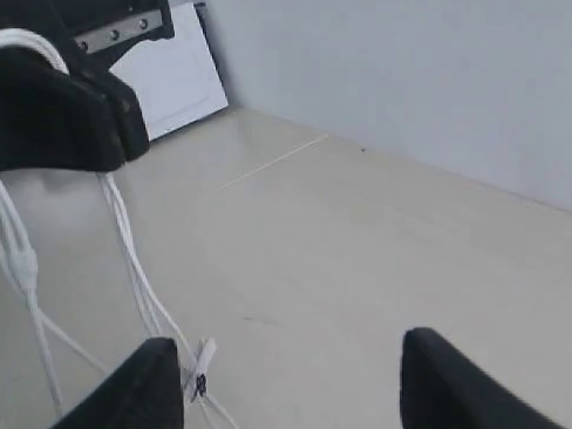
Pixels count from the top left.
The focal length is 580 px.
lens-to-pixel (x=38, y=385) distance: 663 millimetres
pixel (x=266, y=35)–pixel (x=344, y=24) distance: 271 millimetres
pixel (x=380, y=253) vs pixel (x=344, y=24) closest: Pixel (x=380, y=253)
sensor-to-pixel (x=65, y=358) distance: 695 millimetres
